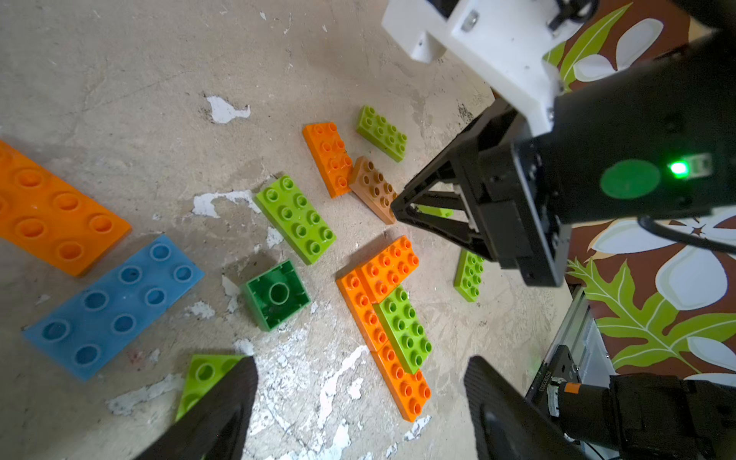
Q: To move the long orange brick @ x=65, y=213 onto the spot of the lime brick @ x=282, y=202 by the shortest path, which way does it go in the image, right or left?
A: right
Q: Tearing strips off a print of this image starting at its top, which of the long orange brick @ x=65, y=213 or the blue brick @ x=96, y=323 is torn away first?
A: the long orange brick
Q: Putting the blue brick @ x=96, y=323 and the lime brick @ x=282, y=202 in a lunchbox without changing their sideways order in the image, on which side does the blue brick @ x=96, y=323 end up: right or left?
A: left
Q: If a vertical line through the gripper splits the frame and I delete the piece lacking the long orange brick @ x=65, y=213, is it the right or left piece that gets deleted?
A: right
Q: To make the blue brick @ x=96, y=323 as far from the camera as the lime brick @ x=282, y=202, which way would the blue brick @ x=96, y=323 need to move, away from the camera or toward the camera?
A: away from the camera
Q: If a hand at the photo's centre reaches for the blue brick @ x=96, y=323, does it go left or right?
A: left
